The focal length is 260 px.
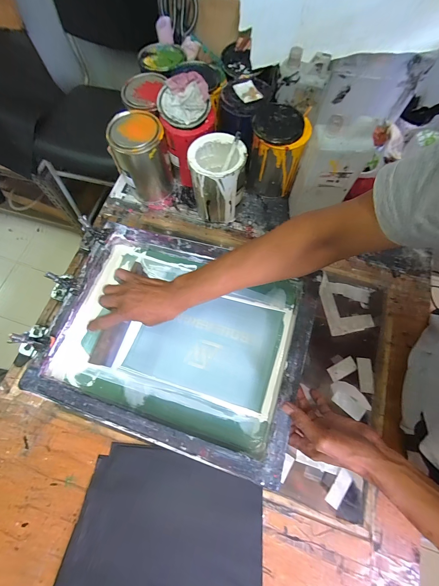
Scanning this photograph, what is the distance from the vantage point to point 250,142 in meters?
0.56

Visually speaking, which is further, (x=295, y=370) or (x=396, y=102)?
(x=396, y=102)

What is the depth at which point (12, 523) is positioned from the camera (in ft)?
1.35

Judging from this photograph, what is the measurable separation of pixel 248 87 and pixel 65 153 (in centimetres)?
60.8

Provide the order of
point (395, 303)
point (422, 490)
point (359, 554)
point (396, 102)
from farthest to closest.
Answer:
point (396, 102) → point (395, 303) → point (359, 554) → point (422, 490)

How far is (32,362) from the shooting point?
1.516 feet

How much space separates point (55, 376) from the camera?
481 millimetres

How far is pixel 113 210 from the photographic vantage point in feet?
2.00

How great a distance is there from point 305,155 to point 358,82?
0.18 metres

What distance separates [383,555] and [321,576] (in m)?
0.10

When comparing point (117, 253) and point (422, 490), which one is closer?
point (422, 490)

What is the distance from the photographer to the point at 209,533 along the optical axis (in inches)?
16.00

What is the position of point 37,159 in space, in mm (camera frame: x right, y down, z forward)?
(-584, -430, 829)

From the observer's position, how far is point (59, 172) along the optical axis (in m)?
0.87

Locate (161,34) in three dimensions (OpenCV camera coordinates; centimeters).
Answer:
(-13.3, -58.9, 58.9)

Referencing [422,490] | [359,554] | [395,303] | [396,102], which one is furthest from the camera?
[396,102]

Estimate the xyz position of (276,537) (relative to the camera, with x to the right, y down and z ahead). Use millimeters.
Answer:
(89, 379, 402)

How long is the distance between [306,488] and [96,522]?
1.114 feet

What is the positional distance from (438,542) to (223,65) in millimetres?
837

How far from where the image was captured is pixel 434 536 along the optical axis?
0.28 m

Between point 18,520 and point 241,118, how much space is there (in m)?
0.81

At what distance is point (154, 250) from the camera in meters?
0.55

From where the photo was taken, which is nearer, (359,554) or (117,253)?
(359,554)
